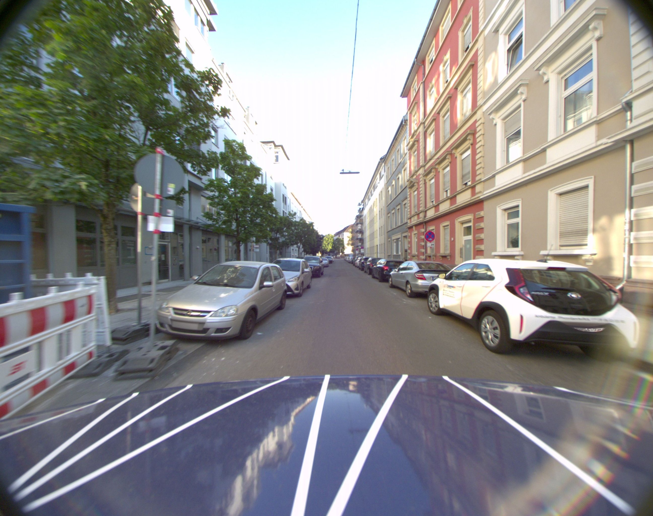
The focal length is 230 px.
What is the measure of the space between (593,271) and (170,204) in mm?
10006

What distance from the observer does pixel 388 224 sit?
31.7m

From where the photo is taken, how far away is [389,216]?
30.5 meters

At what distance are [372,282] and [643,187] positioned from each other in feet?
35.4

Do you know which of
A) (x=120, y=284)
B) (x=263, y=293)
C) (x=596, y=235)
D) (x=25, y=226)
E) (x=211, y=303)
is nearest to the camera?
(x=25, y=226)

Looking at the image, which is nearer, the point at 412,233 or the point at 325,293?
the point at 325,293

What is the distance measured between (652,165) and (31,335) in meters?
10.4

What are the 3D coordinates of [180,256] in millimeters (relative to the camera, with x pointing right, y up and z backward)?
(-10367, 270, -16147)

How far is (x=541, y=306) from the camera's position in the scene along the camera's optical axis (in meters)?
3.23

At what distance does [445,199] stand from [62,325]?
648 inches

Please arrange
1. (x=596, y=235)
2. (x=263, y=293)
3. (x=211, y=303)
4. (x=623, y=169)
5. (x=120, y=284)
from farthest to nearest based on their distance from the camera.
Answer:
1. (x=120, y=284)
2. (x=596, y=235)
3. (x=623, y=169)
4. (x=263, y=293)
5. (x=211, y=303)

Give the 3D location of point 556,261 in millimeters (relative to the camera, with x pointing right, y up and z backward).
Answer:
(7282, -32, -7309)

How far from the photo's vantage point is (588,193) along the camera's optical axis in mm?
6469

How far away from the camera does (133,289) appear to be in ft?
13.7

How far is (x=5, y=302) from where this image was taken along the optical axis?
2.71 meters

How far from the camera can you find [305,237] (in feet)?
113

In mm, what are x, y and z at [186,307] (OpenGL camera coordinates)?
(-2492, -824, -4032)

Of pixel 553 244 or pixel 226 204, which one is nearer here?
pixel 553 244

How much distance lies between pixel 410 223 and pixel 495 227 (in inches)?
455

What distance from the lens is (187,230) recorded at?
13.7 metres

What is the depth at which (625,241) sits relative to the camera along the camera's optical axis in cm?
544

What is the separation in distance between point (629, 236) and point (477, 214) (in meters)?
6.27

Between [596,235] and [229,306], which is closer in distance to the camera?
[229,306]
